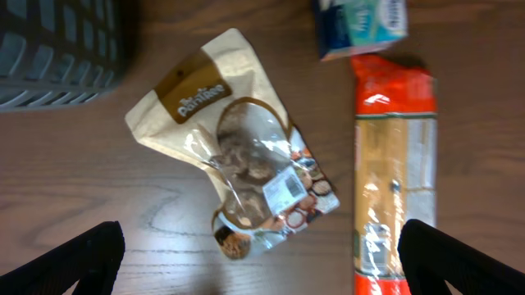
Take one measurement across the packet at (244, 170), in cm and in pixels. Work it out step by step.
Physical span ≈ 22.1 cm
Opposite edges: (175, 66), (288, 235)
Apparent span = √((288 − 175)² + (235 − 66)²) = 203 px
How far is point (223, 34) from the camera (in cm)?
29.3
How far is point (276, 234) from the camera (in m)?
0.289
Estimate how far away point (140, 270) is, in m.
0.319
